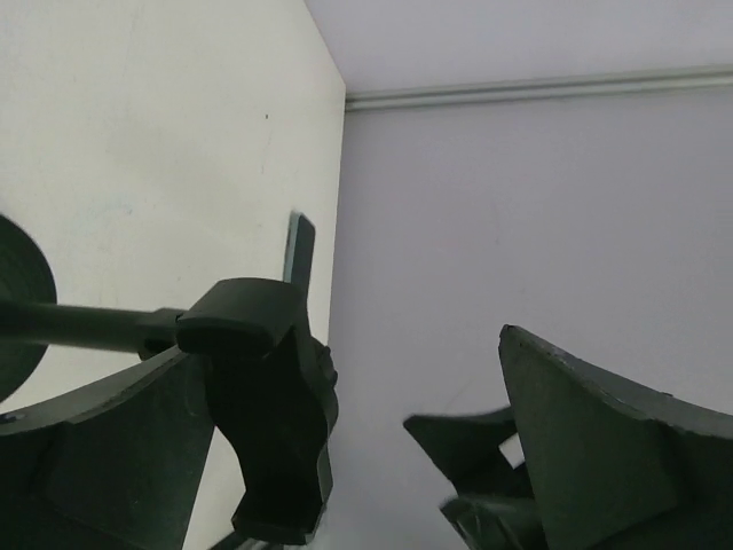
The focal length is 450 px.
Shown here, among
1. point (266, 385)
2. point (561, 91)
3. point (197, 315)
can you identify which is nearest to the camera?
point (197, 315)

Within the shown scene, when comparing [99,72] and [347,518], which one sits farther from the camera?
[347,518]

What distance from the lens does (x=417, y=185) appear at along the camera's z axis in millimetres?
840

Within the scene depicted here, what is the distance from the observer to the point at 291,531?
15.6 centimetres

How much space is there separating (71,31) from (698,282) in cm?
85.8

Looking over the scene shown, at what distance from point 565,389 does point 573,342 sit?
2.360 feet

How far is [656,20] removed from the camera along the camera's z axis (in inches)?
25.62

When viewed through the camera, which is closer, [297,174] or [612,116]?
[297,174]

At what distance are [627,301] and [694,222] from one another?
0.554 feet

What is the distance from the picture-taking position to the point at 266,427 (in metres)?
0.15

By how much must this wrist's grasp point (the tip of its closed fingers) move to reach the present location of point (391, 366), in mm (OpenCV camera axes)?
(42, 134, 665)

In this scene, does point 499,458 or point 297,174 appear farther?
point 297,174

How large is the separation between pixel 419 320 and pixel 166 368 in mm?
722

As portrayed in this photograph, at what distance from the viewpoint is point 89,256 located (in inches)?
11.88

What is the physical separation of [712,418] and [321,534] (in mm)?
868

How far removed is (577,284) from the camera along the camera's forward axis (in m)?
0.76

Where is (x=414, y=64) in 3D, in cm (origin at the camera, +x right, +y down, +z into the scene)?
(7.8, -37.9, 77.9)

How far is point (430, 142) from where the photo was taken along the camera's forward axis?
2.774 feet

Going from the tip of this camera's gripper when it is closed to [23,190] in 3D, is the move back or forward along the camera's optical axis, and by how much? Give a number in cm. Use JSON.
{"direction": "forward", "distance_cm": 10.7}

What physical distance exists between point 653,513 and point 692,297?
2.638ft

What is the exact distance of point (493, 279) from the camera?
0.79 metres

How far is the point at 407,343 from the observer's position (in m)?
0.81

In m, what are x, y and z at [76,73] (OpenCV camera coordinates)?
(-0.190, -0.135, 0.288)

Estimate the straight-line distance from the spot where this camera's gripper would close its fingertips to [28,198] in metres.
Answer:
0.24

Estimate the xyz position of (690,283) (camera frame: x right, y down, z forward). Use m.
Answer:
(0.521, 0.002, 0.721)

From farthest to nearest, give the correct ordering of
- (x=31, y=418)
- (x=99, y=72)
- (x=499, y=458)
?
1. (x=499, y=458)
2. (x=99, y=72)
3. (x=31, y=418)

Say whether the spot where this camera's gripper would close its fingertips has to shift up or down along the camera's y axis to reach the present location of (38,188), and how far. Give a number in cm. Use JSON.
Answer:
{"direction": "up", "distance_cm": 7.3}
